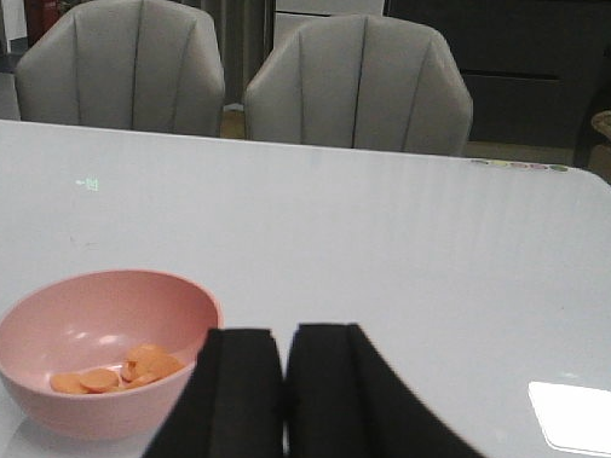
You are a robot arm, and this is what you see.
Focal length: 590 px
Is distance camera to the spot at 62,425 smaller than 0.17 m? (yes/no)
no
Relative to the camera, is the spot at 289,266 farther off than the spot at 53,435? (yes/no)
yes
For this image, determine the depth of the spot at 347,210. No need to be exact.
0.70 m
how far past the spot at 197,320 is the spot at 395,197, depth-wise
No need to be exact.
0.33 m
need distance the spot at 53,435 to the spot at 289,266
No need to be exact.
0.27 m
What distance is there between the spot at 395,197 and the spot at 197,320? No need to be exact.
0.40 m
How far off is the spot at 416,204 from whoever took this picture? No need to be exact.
0.73 m
